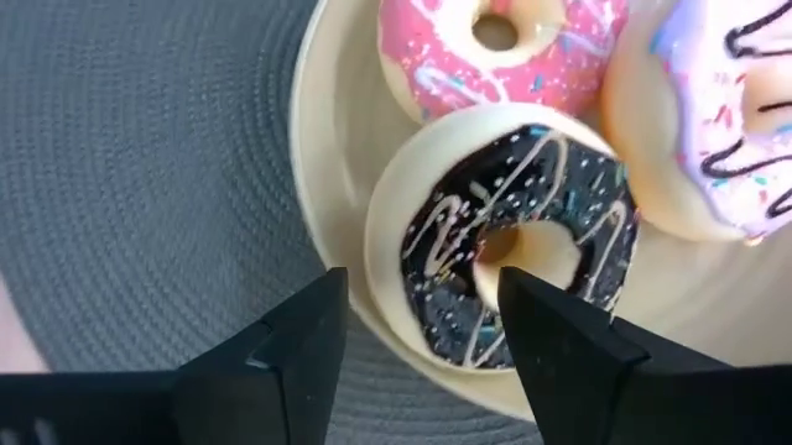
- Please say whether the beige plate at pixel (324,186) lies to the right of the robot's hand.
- nope
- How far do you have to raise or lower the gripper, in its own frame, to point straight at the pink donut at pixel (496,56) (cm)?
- up by 6.0 cm
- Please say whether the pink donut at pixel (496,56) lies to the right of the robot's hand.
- yep
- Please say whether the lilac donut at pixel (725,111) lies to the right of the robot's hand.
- yep
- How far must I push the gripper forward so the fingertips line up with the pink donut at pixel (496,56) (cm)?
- 4.0 cm
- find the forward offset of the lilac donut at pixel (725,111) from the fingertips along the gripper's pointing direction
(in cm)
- 1.1 cm
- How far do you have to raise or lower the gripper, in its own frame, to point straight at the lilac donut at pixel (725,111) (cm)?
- up by 4.6 cm
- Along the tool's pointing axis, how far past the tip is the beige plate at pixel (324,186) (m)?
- 0.033 m
